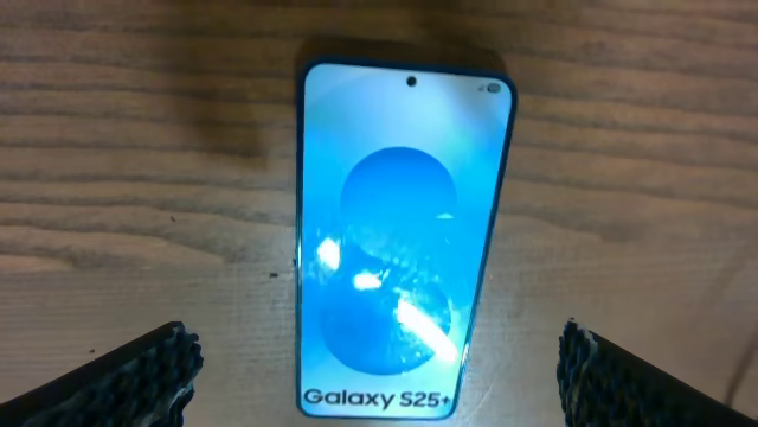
Question: how far is the phone located at x=404, y=126 off the gripper centerline, left or right in centimeters?
Answer: Right by 0.8 centimeters.

Question: What forward distance along the gripper's pointing direction separates the fingertips from the phone located at x=404, y=126 in centimeters?
Answer: 6.1 centimeters.

